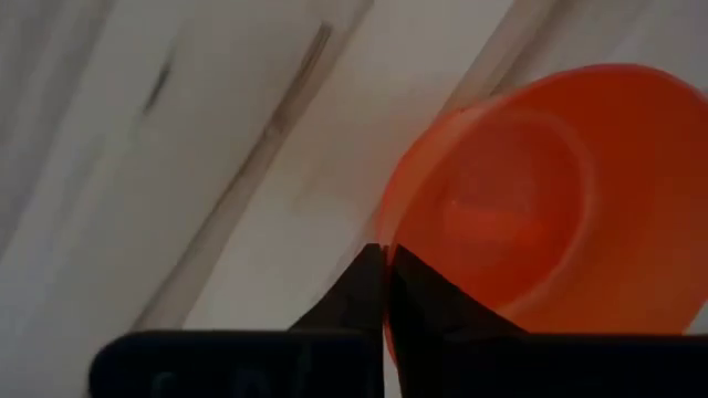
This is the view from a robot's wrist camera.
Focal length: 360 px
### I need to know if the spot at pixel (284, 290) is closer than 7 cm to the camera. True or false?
false

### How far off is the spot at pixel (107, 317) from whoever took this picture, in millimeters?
approximately 148 mm

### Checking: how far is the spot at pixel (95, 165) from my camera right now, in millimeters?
approximately 130 mm

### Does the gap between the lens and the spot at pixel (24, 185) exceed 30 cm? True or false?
false

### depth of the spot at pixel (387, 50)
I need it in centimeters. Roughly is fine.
approximately 13 cm

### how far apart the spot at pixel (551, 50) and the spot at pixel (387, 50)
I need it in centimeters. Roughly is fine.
approximately 6 cm

